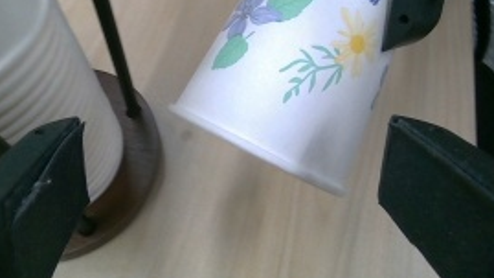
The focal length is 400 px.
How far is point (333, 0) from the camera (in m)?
0.120
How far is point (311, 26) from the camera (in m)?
0.119
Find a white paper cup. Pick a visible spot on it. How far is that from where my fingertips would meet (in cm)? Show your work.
Where the fingertips would meet: at (228, 140), depth: about 11.4 cm
White paper cup: at (280, 92), depth: about 11.7 cm
Ahead = object depth - fingertip depth = 11.7 - 11.4 = 0.3 cm
Right of the fingertips: about 1.5 cm
Down from the fingertips: about -1.4 cm
Straight-line distance = sqrt(ahead^2 + right^2 + down^2) = sqrt(0.3^2 + 1.5^2 + (-1.4)^2) = 2.1 cm
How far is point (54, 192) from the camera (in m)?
0.076
